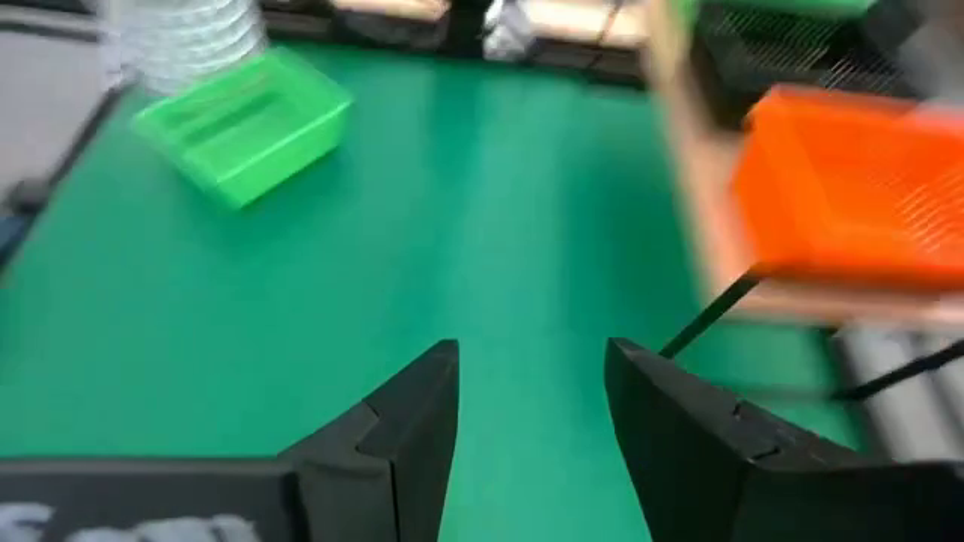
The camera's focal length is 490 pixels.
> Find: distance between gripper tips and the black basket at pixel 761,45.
16.3 inches.
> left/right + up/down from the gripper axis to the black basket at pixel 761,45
Right 8.4 inches, up 3.7 inches.
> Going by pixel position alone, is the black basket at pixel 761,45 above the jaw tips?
Yes.
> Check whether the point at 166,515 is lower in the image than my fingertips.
Yes.
